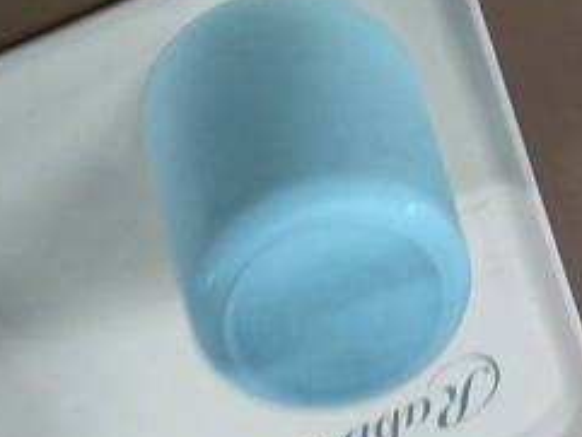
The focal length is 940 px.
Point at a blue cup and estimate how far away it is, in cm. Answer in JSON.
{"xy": [312, 225], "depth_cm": 17.0}
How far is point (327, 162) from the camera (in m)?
0.177
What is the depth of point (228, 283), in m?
0.171
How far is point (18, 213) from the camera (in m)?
0.248
